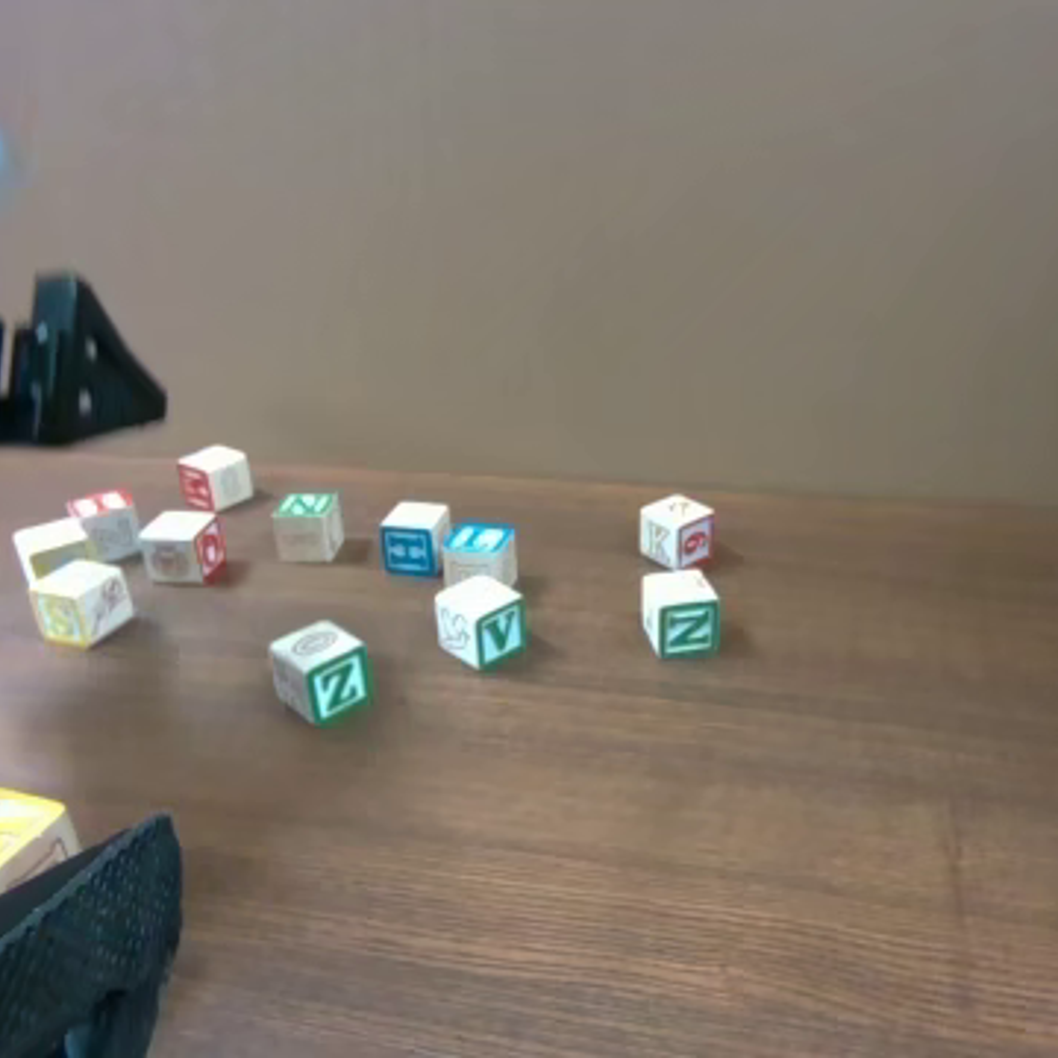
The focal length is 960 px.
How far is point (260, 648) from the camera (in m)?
0.465
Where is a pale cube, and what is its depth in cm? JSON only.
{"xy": [477, 606], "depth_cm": 44.2}
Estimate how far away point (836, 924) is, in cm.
31.9
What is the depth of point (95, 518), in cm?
53.0
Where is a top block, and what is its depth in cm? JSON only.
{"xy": [216, 471], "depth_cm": 59.2}
